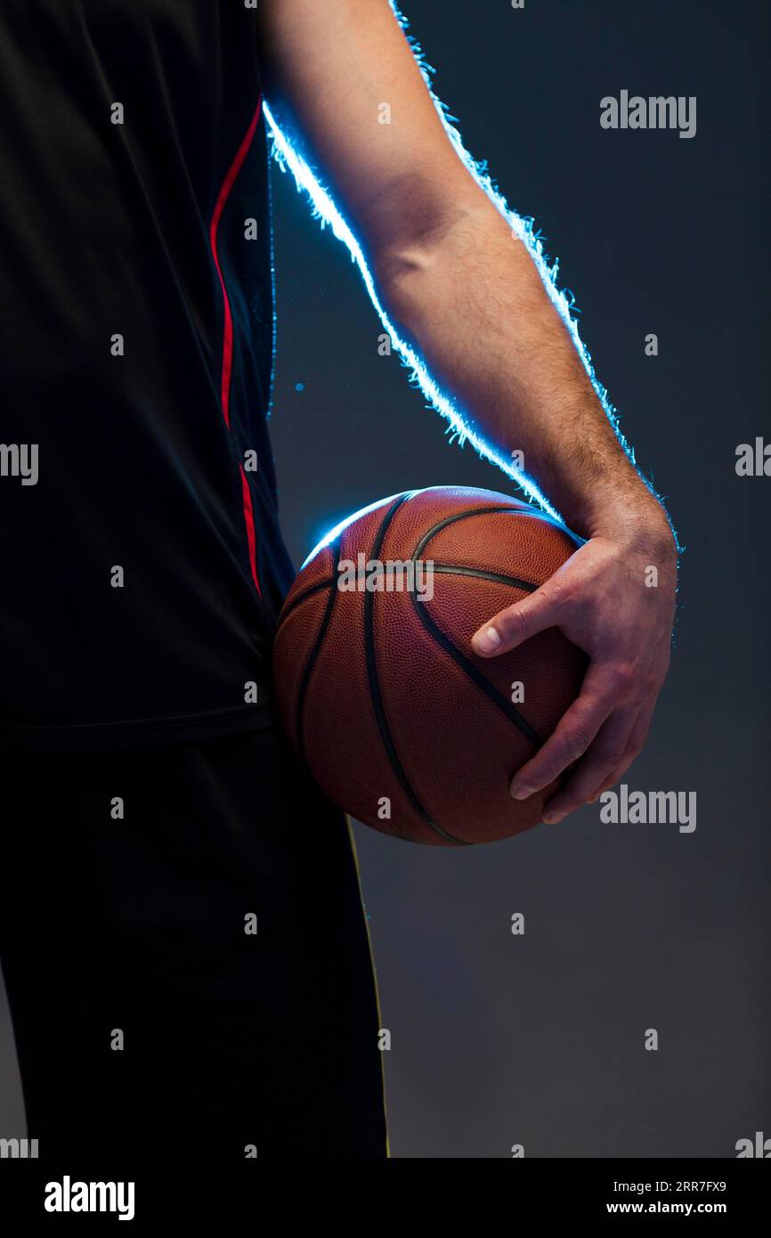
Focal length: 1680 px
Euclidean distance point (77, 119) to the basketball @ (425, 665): 16.6 inches
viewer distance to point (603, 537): 43.4 inches
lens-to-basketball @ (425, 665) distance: 44.3 inches
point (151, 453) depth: 42.5 inches
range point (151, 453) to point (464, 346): 9.3 inches
